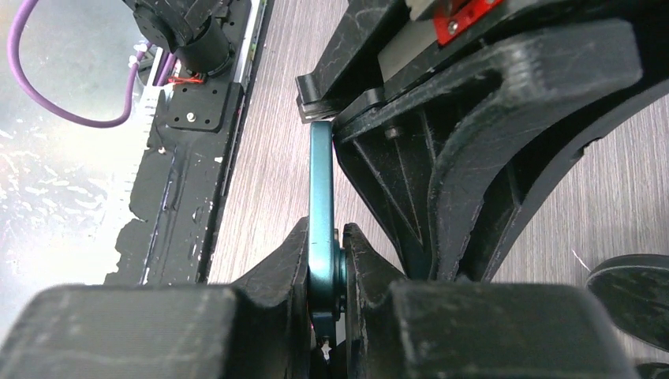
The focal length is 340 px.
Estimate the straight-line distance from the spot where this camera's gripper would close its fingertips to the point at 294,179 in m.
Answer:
0.244

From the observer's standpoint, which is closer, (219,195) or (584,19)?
(584,19)

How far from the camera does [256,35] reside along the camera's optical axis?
0.445 m

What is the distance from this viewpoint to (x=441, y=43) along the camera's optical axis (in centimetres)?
6.1

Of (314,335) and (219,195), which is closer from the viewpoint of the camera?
(314,335)

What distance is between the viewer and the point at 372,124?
0.098 metres

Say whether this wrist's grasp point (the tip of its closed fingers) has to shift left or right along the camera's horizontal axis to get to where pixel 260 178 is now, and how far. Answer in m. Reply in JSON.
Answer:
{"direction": "left", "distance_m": 0.084}

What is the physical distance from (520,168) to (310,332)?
8.2 centimetres

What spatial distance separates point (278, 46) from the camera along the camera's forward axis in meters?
0.439

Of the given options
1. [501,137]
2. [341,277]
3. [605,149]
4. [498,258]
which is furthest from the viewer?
[605,149]

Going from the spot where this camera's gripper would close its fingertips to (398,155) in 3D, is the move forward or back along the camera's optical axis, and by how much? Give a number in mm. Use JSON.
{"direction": "back", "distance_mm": 32}

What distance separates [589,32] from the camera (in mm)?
49

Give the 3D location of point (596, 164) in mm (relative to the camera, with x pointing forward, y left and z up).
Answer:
(355, -273, 27)

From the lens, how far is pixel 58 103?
1.466 feet

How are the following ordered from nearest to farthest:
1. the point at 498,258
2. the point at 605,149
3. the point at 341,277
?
the point at 341,277 → the point at 498,258 → the point at 605,149

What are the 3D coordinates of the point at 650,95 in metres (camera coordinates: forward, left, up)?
(0.073, -0.068, 0.020)

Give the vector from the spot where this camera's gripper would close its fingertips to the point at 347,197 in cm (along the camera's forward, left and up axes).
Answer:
(22.4, -1.5, 0.9)

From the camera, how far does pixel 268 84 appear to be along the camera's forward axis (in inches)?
16.72

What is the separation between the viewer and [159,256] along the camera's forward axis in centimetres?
37.7

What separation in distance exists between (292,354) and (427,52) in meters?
0.065

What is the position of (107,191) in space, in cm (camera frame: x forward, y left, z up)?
(40.4, 27.3, -0.1)

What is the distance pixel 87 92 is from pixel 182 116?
0.151 m

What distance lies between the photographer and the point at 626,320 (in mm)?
298

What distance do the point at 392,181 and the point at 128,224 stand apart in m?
0.374

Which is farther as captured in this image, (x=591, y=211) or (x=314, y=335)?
(x=591, y=211)

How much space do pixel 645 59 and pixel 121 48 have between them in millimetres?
554
